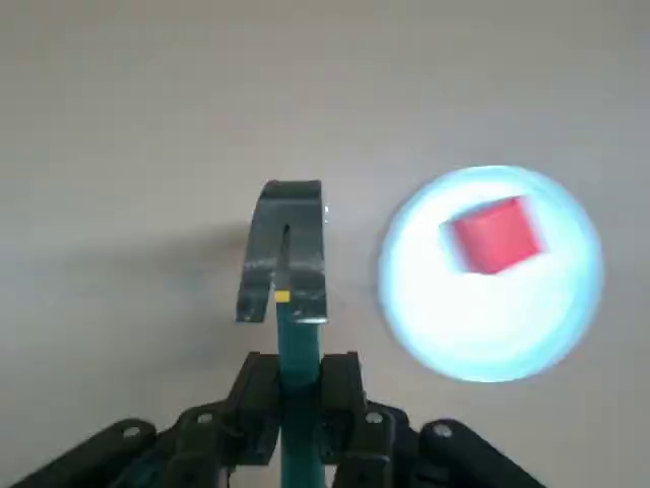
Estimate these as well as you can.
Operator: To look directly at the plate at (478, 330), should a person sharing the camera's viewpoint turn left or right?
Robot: right
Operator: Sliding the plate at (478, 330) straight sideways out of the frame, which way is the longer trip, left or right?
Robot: left
